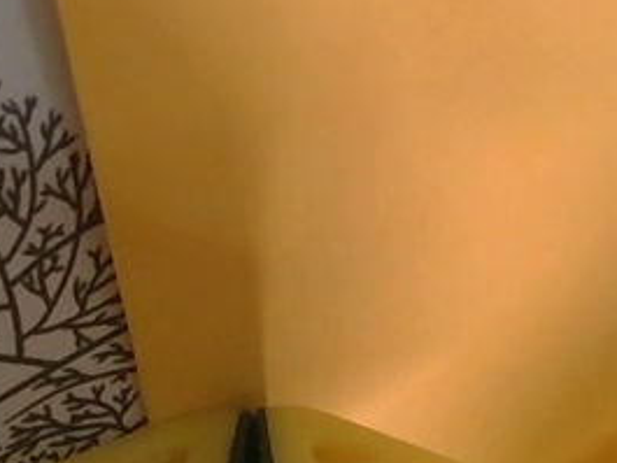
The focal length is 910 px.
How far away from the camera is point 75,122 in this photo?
70 mm

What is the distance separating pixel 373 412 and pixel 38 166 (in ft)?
0.170

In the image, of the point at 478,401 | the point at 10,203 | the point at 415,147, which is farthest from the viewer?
the point at 478,401

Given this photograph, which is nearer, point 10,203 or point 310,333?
point 10,203

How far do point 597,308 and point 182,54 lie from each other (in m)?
0.074

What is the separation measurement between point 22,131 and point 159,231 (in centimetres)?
1.6

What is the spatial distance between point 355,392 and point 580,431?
0.046 m

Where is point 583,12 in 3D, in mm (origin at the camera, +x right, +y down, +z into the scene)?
(29, -23, 96)

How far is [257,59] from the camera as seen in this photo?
76 millimetres

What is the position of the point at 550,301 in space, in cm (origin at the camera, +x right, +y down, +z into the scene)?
(2.9, 0.8, 11.6)

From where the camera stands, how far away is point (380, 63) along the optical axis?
8.4 centimetres

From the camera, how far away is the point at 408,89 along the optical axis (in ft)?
0.286

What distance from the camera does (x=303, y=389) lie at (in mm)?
98

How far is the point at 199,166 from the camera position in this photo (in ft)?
0.256

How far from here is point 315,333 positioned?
0.311ft

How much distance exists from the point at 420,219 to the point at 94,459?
0.132 ft

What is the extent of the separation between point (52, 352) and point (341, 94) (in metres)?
0.034

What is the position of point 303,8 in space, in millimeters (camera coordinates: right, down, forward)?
(0, -19, 76)

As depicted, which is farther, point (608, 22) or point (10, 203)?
point (608, 22)

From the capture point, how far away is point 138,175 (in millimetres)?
75

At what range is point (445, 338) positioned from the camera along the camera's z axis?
0.352ft

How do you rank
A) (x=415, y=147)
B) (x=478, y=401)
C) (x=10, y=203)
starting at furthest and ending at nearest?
(x=478, y=401) → (x=415, y=147) → (x=10, y=203)
